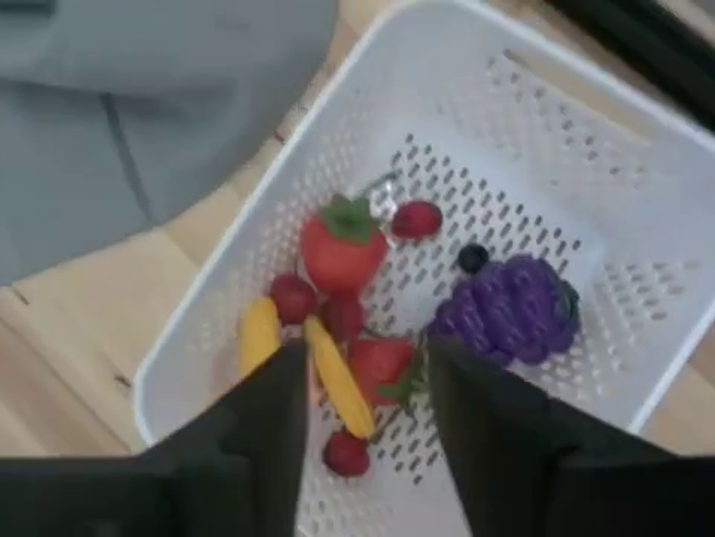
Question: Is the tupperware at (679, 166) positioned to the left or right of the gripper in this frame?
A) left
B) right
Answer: B)

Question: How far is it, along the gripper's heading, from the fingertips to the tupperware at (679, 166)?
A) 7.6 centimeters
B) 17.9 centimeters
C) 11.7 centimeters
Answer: A)

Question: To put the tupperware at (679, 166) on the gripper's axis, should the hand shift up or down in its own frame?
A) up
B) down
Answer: A)

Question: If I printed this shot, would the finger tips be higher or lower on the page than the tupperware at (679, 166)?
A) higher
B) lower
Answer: B)

